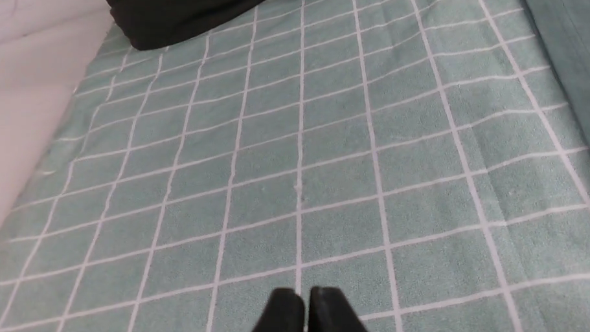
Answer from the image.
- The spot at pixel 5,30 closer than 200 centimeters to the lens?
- yes
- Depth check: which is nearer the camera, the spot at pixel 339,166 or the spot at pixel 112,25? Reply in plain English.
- Should be the spot at pixel 339,166.
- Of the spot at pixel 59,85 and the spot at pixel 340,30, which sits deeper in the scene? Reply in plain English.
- The spot at pixel 59,85.
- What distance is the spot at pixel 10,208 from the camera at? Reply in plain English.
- About 47.0 centimeters from the camera.
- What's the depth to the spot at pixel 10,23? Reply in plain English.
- I'd say 83.0 centimeters.
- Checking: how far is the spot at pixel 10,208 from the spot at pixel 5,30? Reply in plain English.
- Approximately 46.6 centimeters.
